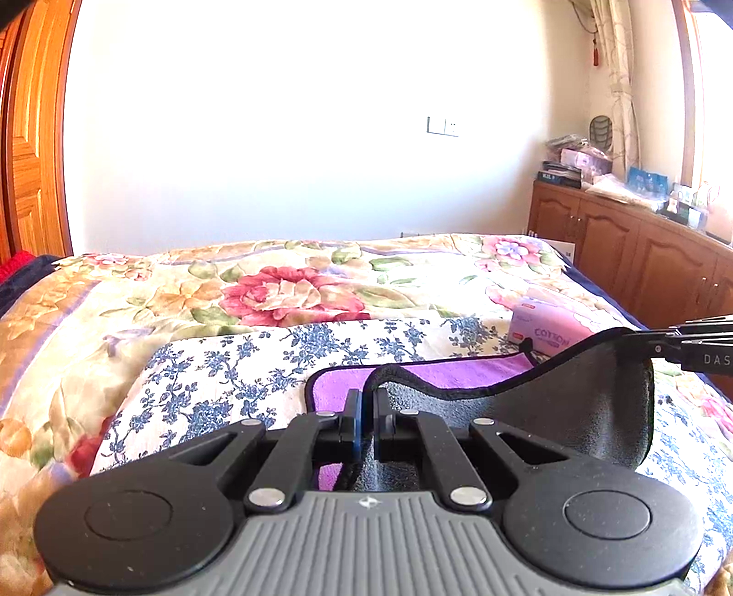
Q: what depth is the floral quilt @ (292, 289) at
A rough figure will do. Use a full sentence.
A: Relative to the camera, the floral quilt @ (292, 289) sits at a depth of 645 millimetres.
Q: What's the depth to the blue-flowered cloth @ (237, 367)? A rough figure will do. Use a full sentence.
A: Along the camera's viewing axis, the blue-flowered cloth @ (237, 367) is 381 millimetres out.
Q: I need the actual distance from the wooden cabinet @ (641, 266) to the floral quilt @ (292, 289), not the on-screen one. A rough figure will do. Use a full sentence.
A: The Euclidean distance from the wooden cabinet @ (641, 266) to the floral quilt @ (292, 289) measures 1295 millimetres.
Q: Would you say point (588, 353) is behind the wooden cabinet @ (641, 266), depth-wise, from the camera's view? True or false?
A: False.
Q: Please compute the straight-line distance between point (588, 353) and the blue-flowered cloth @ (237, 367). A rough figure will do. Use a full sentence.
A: Point (588, 353) and the blue-flowered cloth @ (237, 367) sit about 361 millimetres from each other.
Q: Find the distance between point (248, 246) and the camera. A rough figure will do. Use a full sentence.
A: The camera sees point (248, 246) at a depth of 803 millimetres.
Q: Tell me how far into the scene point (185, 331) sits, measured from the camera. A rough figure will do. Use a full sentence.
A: Point (185, 331) appears at a camera distance of 455 millimetres.
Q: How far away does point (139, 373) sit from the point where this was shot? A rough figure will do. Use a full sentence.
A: From where the picture was taken, point (139, 373) is about 370 millimetres away.
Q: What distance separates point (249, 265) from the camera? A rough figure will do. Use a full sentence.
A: The scene depth at point (249, 265) is 721 millimetres.
